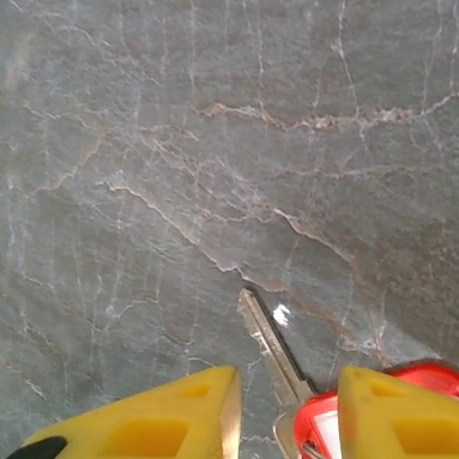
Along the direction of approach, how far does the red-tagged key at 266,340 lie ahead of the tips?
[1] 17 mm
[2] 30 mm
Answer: [2]
